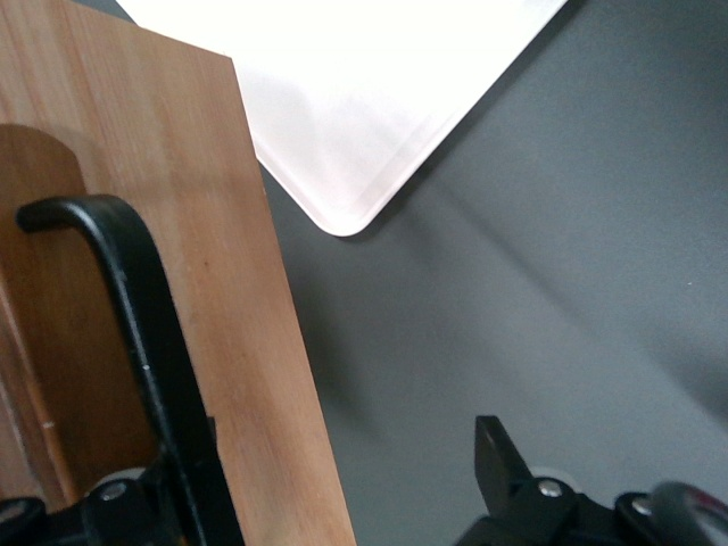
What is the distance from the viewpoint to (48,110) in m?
0.127

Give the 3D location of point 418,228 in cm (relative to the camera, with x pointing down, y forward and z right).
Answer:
(-3.5, 34.0, 3.8)

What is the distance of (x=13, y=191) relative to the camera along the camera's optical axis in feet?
0.360

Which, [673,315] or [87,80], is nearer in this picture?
[87,80]

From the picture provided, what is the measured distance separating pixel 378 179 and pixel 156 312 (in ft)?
0.846

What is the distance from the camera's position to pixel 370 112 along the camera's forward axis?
1.083ft

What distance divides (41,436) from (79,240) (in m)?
0.051

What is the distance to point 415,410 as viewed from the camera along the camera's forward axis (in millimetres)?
382

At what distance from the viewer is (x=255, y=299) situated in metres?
0.188

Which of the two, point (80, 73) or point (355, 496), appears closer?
point (80, 73)

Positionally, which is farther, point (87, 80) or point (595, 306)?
point (595, 306)

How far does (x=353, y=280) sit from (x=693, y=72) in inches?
10.47

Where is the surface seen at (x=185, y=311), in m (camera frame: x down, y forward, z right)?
(0.013, 0.156, -0.065)

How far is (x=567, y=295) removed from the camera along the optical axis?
30.7 centimetres

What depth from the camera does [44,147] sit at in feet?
0.403

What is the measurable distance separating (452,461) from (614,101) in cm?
30.2

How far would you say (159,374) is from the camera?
0.101m
